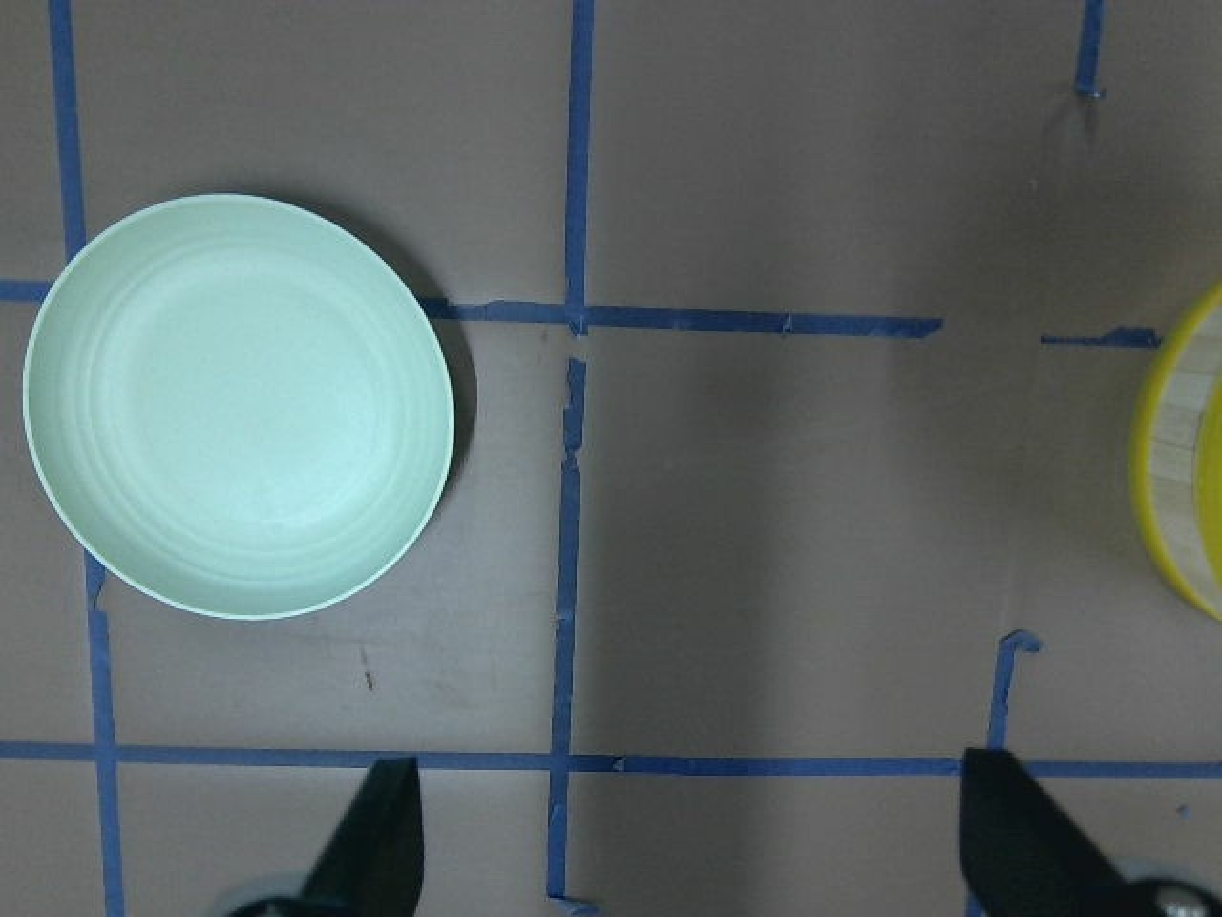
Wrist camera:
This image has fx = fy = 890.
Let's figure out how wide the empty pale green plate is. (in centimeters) 20.1 cm.
